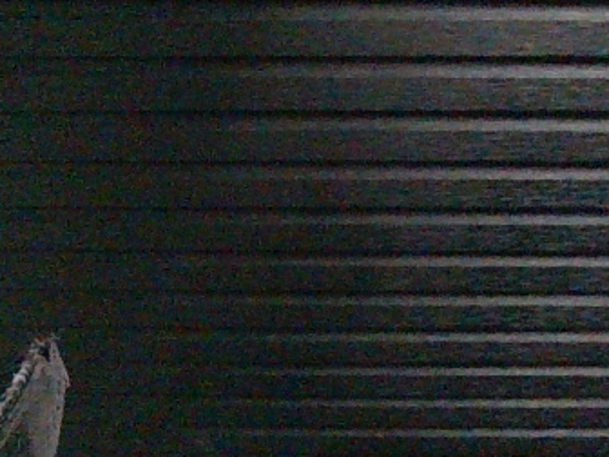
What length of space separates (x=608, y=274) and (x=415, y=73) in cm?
13.3

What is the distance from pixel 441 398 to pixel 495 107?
15.6 centimetres

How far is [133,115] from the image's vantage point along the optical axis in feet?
0.926

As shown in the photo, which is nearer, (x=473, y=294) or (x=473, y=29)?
(x=473, y=29)

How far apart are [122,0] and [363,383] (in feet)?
0.691

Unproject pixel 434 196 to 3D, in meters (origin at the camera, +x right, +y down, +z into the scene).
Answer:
(0.054, -0.014, 0.305)

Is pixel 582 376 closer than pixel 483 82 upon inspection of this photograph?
No

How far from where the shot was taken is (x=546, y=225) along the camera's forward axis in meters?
0.314

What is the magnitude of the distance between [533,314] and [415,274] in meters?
0.060

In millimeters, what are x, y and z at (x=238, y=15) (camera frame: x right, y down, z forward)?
(-24, -78, 260)

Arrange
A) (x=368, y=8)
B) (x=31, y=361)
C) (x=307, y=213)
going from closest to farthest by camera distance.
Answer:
(x=31, y=361)
(x=368, y=8)
(x=307, y=213)

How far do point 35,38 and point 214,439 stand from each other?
222mm

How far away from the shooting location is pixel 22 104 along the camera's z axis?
279 millimetres

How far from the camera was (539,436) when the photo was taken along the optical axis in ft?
1.253

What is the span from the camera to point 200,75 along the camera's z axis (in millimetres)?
274

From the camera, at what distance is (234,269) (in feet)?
1.061

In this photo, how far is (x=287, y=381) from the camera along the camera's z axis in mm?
359

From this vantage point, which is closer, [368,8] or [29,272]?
[368,8]

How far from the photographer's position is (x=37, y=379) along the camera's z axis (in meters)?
0.089

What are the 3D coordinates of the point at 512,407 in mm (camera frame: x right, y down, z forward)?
(104, 89, 370)

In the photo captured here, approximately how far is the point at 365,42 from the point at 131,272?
14.6 cm

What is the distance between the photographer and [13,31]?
0.864ft

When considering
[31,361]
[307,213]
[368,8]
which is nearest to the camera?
[31,361]
